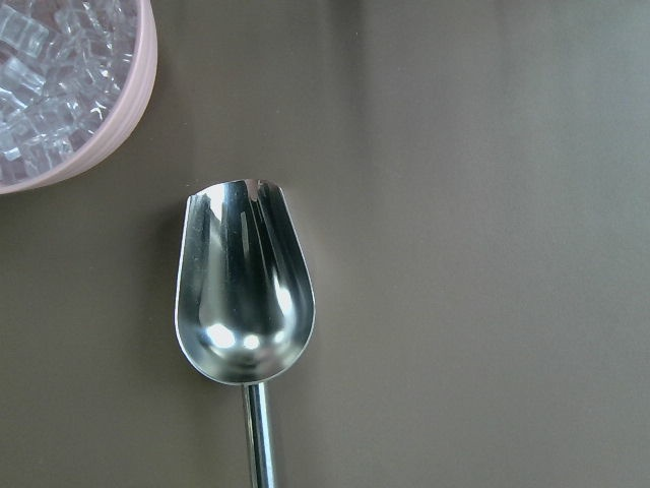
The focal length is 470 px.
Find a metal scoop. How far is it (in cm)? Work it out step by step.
Position in the image: (245, 295)
Endpoints: (177, 333), (310, 333)
Size in the image = 310 − 177 = 133 px
Physical size ≈ 9.2 cm
Depth = focal length × physical size ÷ size in the image = 470 × 9.2 ÷ 133 = 32.5 cm
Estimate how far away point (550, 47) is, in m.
0.350
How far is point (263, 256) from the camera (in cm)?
33.8
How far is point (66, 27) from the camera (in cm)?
31.9
